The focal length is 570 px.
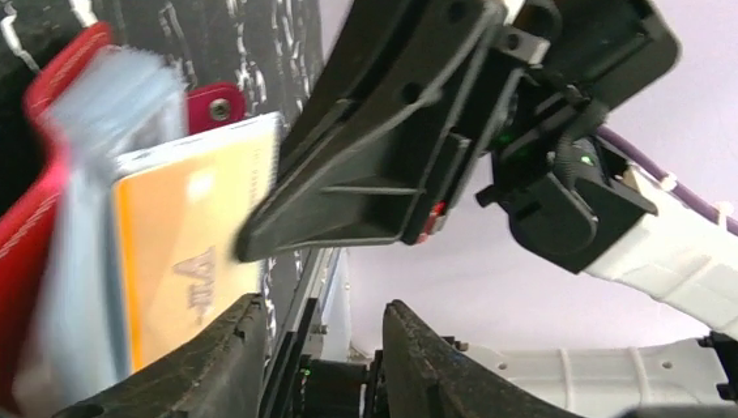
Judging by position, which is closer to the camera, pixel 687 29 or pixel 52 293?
pixel 52 293

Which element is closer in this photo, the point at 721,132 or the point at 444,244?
the point at 721,132

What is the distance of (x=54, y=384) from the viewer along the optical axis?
0.124 m

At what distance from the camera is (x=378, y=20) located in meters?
0.220

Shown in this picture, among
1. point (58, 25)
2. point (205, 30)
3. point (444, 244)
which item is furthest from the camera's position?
point (444, 244)

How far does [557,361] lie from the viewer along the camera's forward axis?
45.4 cm

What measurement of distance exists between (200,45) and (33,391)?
0.678 ft

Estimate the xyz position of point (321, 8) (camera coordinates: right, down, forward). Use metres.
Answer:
(-0.049, -0.205, 0.589)

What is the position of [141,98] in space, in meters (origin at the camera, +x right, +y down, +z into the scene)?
(-0.065, -0.031, 0.158)

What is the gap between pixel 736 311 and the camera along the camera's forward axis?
0.345 meters

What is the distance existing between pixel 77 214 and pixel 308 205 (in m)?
0.084

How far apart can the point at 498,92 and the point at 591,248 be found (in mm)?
141

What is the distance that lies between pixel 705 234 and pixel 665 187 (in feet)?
0.111

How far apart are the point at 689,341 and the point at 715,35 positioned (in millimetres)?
309

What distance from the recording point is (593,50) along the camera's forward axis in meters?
0.269

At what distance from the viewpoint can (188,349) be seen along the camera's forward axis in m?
0.101

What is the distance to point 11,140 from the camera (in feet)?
0.510

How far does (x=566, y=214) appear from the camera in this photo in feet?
1.010

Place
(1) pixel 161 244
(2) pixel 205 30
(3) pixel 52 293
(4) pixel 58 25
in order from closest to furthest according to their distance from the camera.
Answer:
(3) pixel 52 293 < (1) pixel 161 244 < (4) pixel 58 25 < (2) pixel 205 30

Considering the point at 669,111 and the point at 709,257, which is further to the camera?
the point at 669,111

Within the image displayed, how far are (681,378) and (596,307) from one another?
13.41 inches

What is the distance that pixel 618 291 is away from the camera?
732 mm

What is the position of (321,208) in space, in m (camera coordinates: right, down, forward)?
(-0.017, 0.000, 0.205)
